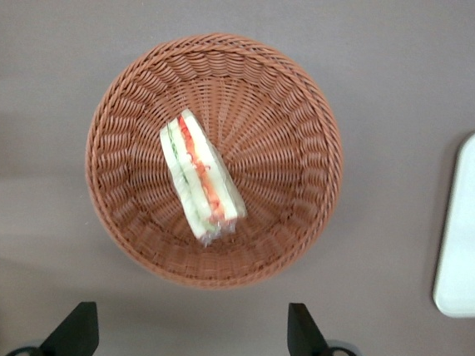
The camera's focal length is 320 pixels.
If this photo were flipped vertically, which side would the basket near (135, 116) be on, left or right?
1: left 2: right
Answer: 1
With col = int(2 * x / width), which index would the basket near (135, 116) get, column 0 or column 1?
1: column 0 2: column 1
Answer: 1
